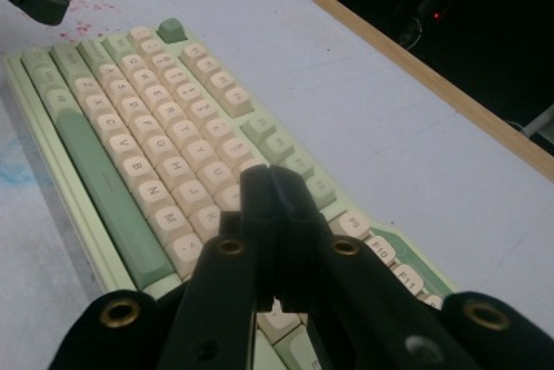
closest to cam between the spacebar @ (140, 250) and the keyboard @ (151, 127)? The spacebar.
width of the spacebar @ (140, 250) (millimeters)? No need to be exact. 17 mm.
